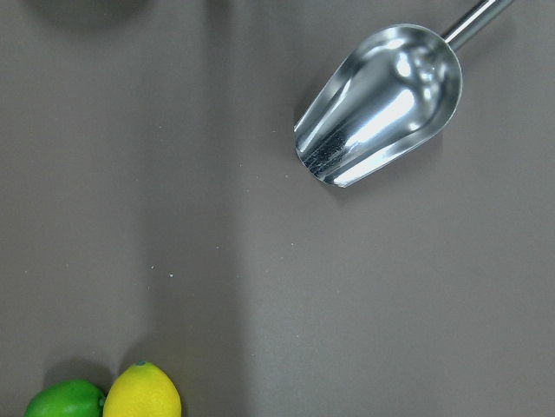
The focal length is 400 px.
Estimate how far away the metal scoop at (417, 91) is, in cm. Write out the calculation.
Physical span ~ 9.4 cm
Opposite edges: (366, 40), (447, 121)
Span in the image = sqrt((447 - 366)**2 + (121 - 40)**2) = 115 px
Distance = focal length * physical span / span in the image = 400 * 9.4 / 115 = 32.7 cm
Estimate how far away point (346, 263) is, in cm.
37.5
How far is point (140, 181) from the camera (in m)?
0.377
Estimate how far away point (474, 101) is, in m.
0.364
